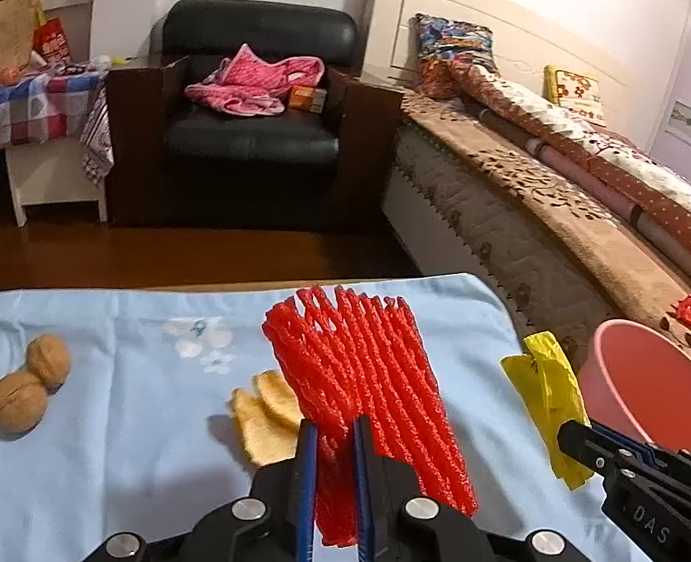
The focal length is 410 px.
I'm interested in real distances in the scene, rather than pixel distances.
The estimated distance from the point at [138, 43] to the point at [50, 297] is 65.9 in.
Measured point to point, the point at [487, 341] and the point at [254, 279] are 36.1 in apart.
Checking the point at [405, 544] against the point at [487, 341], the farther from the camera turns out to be the point at [487, 341].
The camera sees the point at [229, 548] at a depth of 2.3 in.
